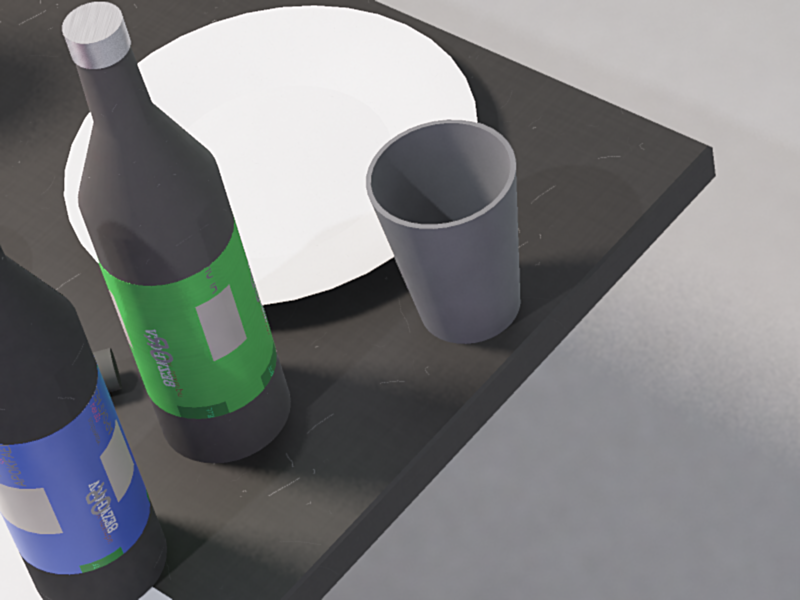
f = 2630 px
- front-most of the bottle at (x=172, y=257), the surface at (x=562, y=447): bottle at (x=172, y=257)
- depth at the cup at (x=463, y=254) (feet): 5
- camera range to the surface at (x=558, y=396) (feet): 9
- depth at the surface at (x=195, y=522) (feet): 5
